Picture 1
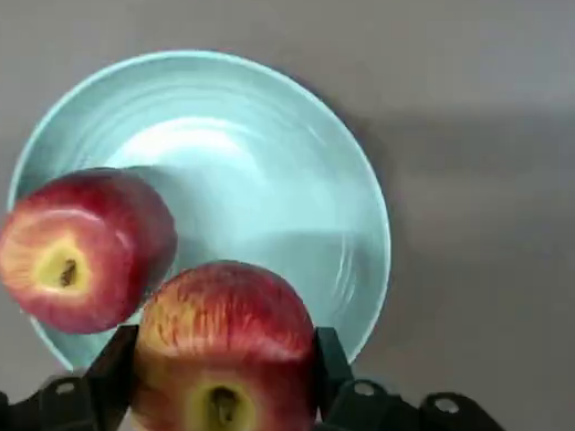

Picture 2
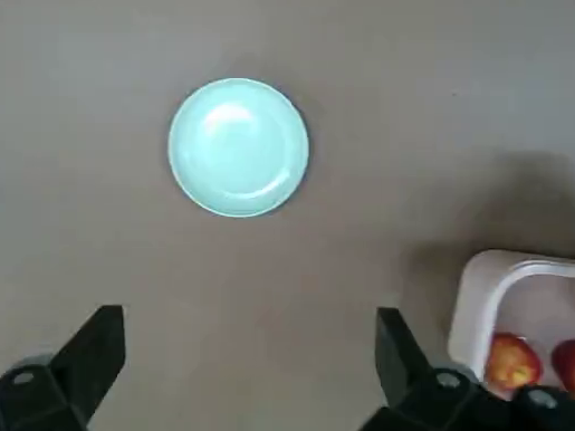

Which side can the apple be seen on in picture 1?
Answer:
Left
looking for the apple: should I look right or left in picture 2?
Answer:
Right
